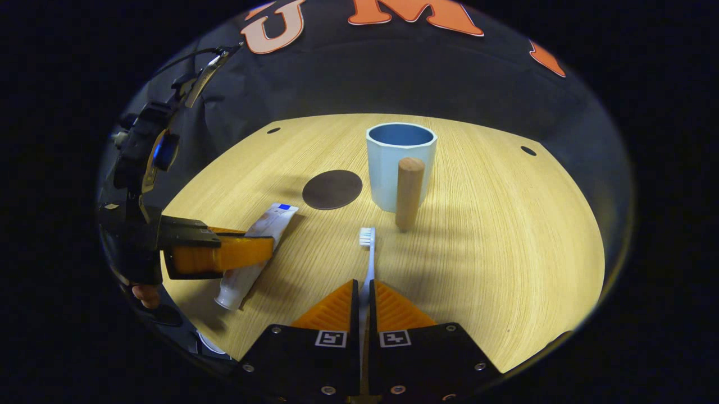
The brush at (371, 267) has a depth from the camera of 6 in.
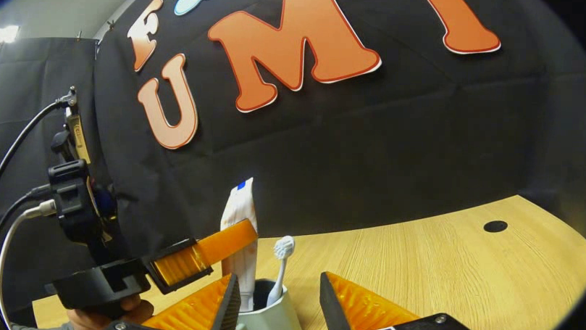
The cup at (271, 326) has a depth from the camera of 7 in.
